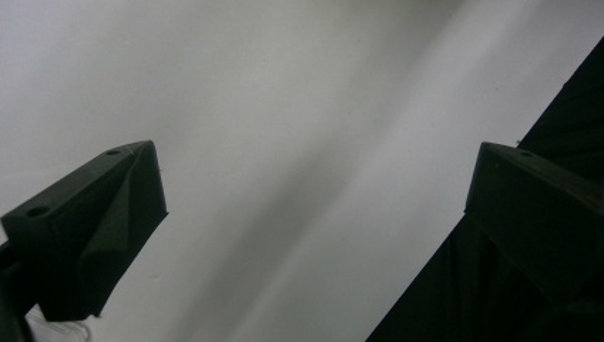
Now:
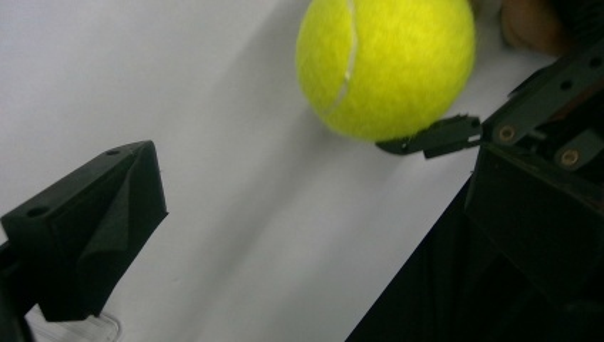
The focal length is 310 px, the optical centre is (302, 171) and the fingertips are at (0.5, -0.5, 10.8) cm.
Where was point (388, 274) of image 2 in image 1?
[410, 273]
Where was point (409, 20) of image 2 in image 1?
out of view
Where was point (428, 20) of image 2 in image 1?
out of view
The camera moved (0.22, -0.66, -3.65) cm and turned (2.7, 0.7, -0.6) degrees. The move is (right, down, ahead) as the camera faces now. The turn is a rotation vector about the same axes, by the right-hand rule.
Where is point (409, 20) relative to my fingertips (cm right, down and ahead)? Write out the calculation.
Match in image 1: out of view, so can't triangulate
Depth: about 9.4 cm
Right of the camera = (x - centre x) * depth / focal length = (409 - 302) * 9.4 / 310 = 3.2 cm
Down from the camera = (y - centre y) * depth / focal length = (20 - 171) * 9.4 / 310 = -4.6 cm
Offset = (right, down, depth) - fingertips = (3.2, -4.6, 9.4) - (0.5, -0.5, 10.8) = (2.7, -4.1, -1.4) cm
Would the fingertips close on that exact spot? no
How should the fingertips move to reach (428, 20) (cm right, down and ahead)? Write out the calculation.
Match in image 1: out of view, so can't triangulate
Depth: about 9.5 cm
Right of the camera = (x - centre x) * depth / focal length = (428 - 302) * 9.5 / 310 = 3.9 cm
Down from the camera = (y - centre y) * depth / focal length = (20 - 171) * 9.5 / 310 = -4.6 cm
Offset = (right, down, depth) - fingertips = (3.9, -4.6, 9.5) - (0.5, -0.5, 10.8) = (3.4, -4.1, -1.3) cm
Would the fingertips close on that exact spot? no
